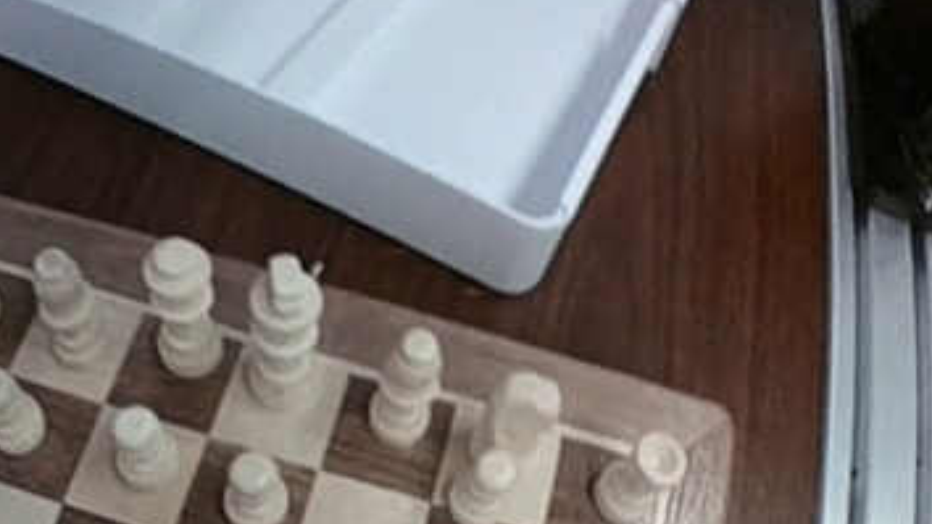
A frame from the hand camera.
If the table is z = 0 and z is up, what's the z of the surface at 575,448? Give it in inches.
0.9 in.
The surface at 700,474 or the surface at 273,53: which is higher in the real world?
The surface at 700,474.
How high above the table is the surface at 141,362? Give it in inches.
1.0 in.
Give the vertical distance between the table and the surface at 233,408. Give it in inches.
1.0 in.
